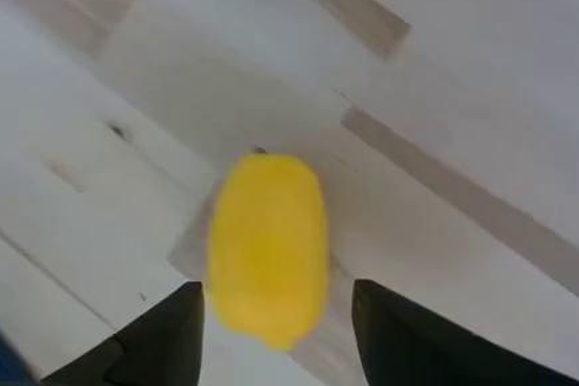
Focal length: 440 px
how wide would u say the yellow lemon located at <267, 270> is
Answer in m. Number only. 0.043
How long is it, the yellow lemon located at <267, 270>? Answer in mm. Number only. 69
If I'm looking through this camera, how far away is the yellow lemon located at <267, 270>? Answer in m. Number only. 0.150
